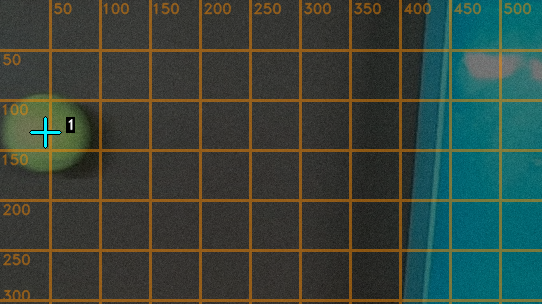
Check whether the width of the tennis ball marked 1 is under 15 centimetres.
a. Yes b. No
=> a
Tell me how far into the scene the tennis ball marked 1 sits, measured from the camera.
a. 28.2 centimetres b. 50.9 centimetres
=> b
